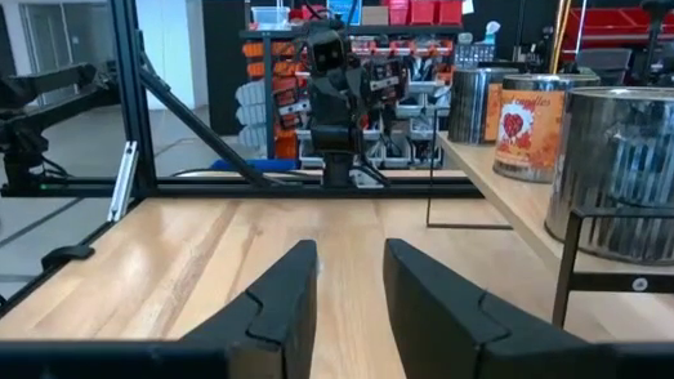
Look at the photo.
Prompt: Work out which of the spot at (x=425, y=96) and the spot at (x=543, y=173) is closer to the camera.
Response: the spot at (x=543, y=173)

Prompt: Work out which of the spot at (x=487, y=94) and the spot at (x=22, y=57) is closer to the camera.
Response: the spot at (x=487, y=94)

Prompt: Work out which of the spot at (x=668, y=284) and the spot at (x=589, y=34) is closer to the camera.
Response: the spot at (x=668, y=284)

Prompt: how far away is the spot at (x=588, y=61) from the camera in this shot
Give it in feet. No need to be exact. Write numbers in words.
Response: twelve feet

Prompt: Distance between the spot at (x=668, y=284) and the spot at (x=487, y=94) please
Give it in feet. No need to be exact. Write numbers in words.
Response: one foot

